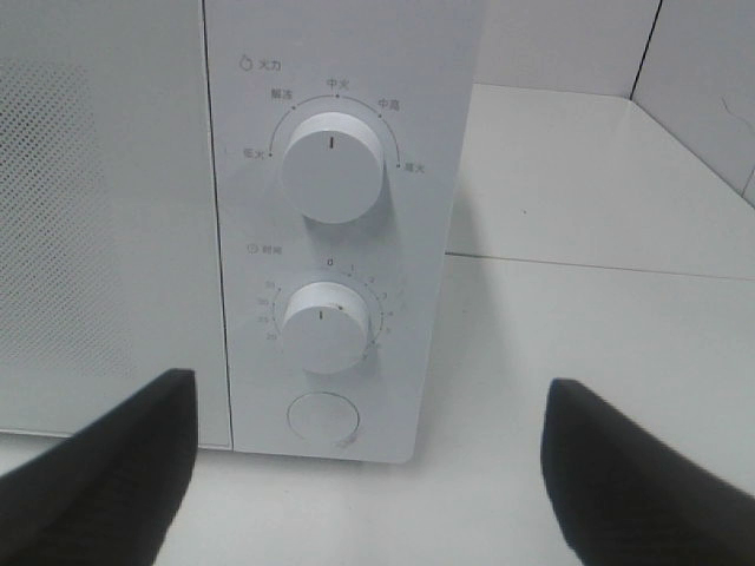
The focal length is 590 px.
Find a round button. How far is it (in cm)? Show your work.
Position in the image: (325, 418)
Opposite edges: (287, 416), (357, 419)
Apparent size = sqrt((357 - 287)^2 + (419 - 416)^2) = 70 px
True size ≈ 3.5 cm
Distance from the camera = focal length * true size / apparent size = 590 * 3.5 / 70 = 29.5 cm
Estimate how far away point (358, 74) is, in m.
0.21
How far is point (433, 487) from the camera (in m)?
0.32
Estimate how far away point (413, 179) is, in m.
0.23
